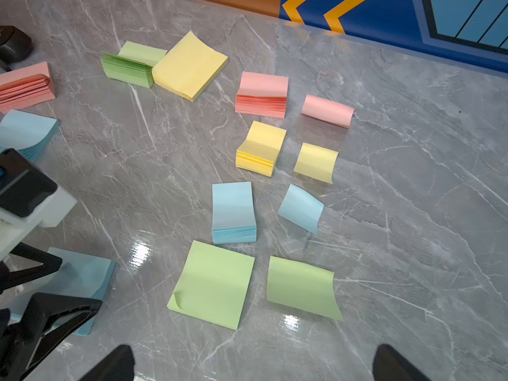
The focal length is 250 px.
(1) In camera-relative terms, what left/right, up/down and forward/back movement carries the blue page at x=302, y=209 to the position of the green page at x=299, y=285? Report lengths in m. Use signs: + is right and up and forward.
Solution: (-0.009, -0.082, -0.031)
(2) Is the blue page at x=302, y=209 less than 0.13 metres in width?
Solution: yes
